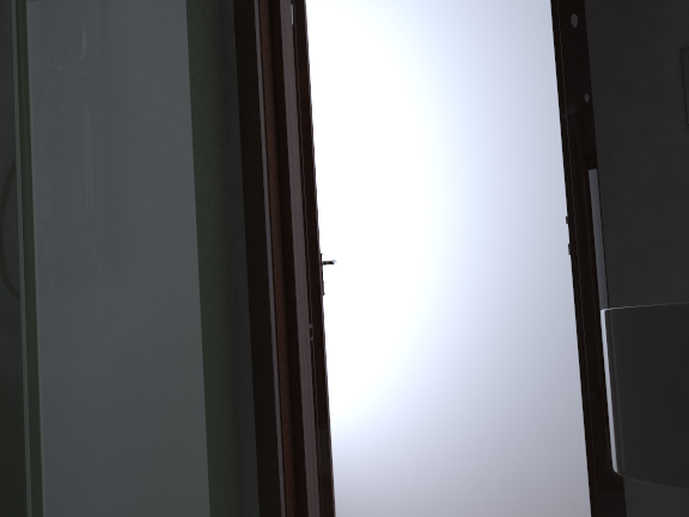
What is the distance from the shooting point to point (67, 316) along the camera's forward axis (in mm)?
2034

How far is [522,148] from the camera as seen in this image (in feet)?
12.9

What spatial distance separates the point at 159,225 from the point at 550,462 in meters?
2.07

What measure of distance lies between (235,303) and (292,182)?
33cm

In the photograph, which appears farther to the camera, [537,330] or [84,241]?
[537,330]

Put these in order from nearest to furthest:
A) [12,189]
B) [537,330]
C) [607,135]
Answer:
[12,189] < [607,135] < [537,330]

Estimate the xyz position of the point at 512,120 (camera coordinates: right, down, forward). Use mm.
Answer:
(634, -521, 3963)

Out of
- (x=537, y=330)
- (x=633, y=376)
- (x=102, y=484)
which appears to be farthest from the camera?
(x=537, y=330)

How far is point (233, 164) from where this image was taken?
262 centimetres

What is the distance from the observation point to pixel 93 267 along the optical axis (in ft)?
6.95

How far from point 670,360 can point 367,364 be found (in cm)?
324

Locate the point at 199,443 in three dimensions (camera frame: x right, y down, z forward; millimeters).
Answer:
(-324, 414, 2408)

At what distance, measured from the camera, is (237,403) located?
8.44 feet

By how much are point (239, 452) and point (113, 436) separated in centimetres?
50

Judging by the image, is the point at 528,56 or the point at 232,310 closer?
the point at 232,310

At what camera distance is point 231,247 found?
2.61 m

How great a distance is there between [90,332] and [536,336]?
217cm

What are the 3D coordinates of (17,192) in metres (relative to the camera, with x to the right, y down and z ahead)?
(-0.58, -0.12, 1.94)

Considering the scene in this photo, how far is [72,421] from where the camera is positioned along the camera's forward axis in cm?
202

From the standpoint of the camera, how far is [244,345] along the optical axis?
102 inches

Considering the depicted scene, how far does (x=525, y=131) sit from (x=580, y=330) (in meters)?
1.75

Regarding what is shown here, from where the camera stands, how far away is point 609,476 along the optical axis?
2.21m

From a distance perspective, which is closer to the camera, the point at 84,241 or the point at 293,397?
the point at 84,241
